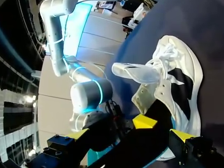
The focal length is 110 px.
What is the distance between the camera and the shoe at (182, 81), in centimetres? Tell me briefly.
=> In camera coordinates, the shoe at (182, 81) has a depth of 16 cm.
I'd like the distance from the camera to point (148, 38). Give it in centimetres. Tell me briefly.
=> The camera sees point (148, 38) at a depth of 41 cm.
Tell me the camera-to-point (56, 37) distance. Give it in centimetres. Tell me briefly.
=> The camera is separated from point (56, 37) by 50 cm.
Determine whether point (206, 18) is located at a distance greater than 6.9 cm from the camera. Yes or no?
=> Yes.
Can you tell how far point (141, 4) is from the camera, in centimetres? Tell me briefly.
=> Along the camera's viewing axis, point (141, 4) is 190 cm out.
